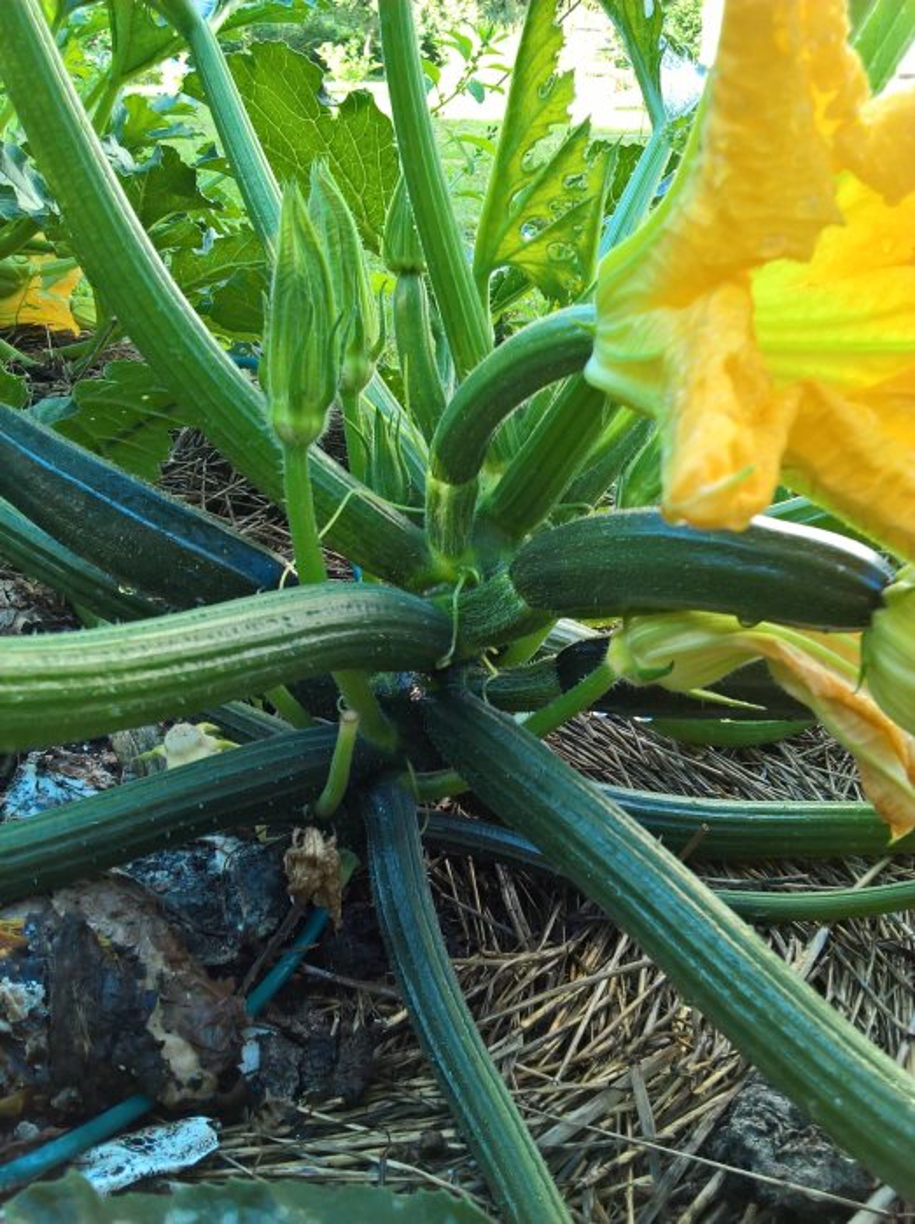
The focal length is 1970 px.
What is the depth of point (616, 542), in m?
0.689
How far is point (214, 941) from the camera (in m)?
0.787
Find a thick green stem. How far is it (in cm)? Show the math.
Position in the image: (317, 572)
Opposite edges: (286, 450), (377, 744)
Apparent span = sqrt((377 - 286)^2 + (744 - 450)^2) = 308 px
Real span: about 11.4 cm
Depth = focal length * real span / apparent span = 1970 * 11.4 / 308 = 72.9 cm
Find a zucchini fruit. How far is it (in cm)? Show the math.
Position in the image: (702, 570)
Opposite edges: (513, 563), (891, 577)
Apparent span = sqrt((891 - 513)^2 + (577 - 563)^2) = 378 px
Real span: about 12.7 cm
Depth = focal length * real span / apparent span = 1970 * 12.7 / 378 = 66.2 cm
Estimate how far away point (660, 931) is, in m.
0.668
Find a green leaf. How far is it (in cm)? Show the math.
Position in the image: (240, 1205)
Opposite edges: (9, 1205), (485, 1216)
Apparent span = sqrt((485 - 9)^2 + (1216 - 1205)^2) = 476 px
Real span: about 14.0 cm
Depth = focal length * real span / apparent span = 1970 * 14.0 / 476 = 57.9 cm
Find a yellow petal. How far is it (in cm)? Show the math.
Position in the image: (721, 415)
Opposite edges: (719, 287), (723, 527)
Apparent span = sqrt((723 - 719)^2 + (527 - 287)^2) = 240 px
Real span: about 6.5 cm
Depth = focal length * real span / apparent span = 1970 * 6.5 / 240 = 53.4 cm
